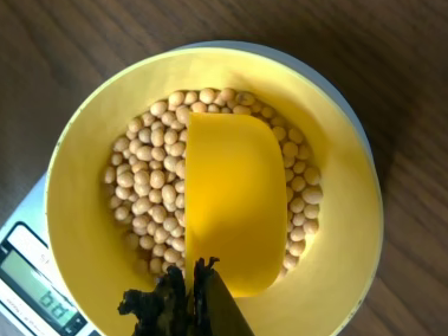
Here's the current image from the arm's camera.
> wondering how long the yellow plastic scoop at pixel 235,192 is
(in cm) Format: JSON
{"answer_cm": 6}
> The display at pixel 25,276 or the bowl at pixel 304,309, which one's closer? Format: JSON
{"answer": "bowl"}
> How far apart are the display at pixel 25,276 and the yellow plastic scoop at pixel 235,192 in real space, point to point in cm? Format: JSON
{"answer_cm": 16}
